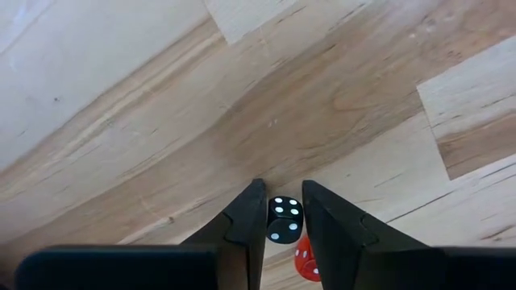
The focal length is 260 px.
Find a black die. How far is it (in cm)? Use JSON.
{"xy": [285, 208], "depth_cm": 9.1}
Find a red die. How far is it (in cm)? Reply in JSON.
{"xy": [307, 269], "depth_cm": 10.2}
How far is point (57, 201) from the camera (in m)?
0.100
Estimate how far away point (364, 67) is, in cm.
7.5
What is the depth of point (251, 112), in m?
0.081
